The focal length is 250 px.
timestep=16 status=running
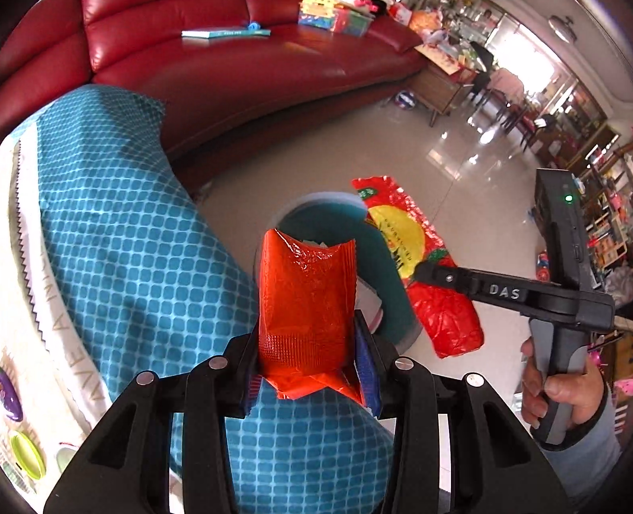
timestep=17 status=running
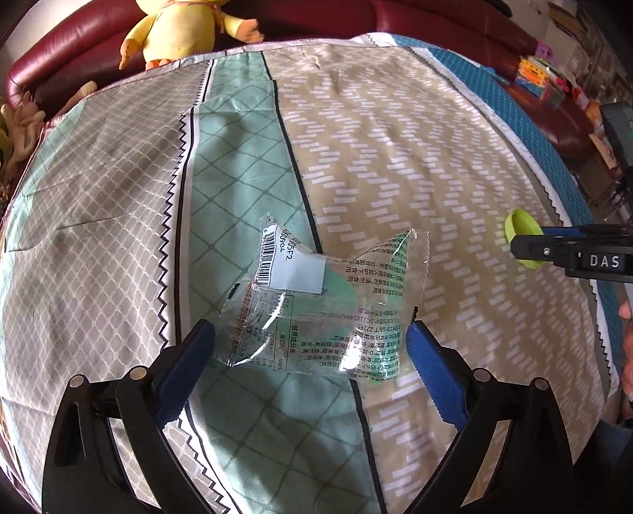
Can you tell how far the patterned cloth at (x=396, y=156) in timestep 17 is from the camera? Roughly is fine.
Approx. 19 cm.
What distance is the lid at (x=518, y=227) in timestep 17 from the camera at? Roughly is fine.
Approx. 16 cm.
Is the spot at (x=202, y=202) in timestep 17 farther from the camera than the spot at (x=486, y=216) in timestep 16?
No.
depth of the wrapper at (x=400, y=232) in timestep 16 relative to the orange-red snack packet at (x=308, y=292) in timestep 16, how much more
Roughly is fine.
Approx. 12 cm.
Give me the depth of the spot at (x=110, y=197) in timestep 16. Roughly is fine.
Approx. 16 cm.
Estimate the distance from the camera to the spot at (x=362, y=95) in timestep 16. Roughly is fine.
Approx. 93 cm.
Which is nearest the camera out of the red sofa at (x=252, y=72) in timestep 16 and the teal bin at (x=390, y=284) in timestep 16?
The teal bin.
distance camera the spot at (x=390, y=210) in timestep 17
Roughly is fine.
Approx. 16 cm.
